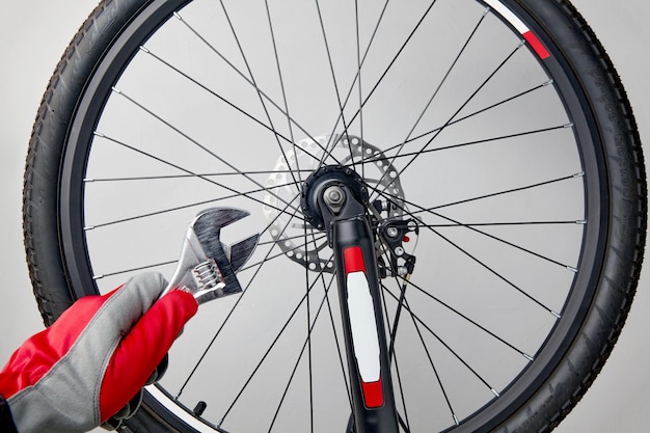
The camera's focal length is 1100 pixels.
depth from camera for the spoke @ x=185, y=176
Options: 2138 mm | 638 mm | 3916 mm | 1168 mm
1168 mm

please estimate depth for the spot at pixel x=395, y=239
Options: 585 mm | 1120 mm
1120 mm

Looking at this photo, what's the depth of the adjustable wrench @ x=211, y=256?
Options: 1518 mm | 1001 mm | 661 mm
1001 mm

